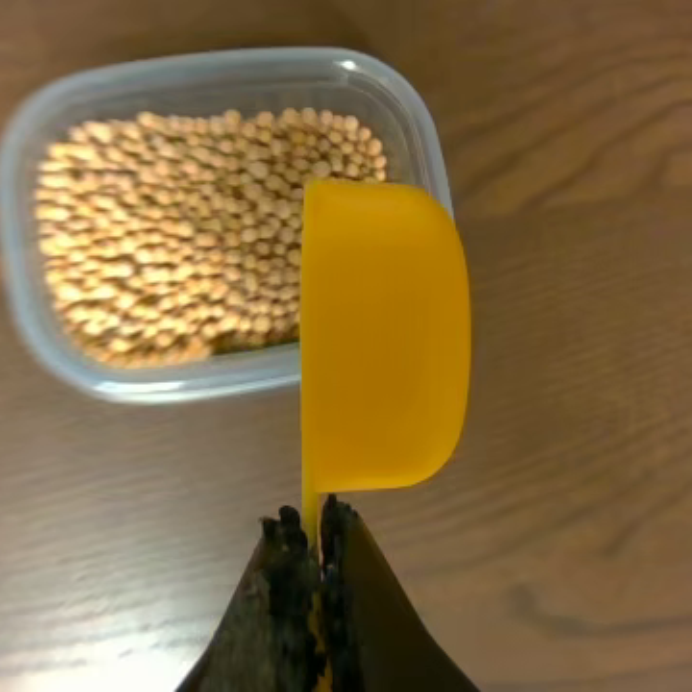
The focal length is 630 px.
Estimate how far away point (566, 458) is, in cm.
31.1
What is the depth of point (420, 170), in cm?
24.1
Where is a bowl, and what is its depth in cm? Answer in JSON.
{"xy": [252, 79], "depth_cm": 23.5}
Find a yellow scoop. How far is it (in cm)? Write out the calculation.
Position in the image: (385, 275)
Opposite edges: (385, 185), (385, 487)
Apparent span = 487 - 185 = 302 px
Physical span ≈ 5.0 cm
Distance = focal length × physical span / apparent span = 630 × 5.0 / 302 = 10.4 cm
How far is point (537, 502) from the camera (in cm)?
30.8
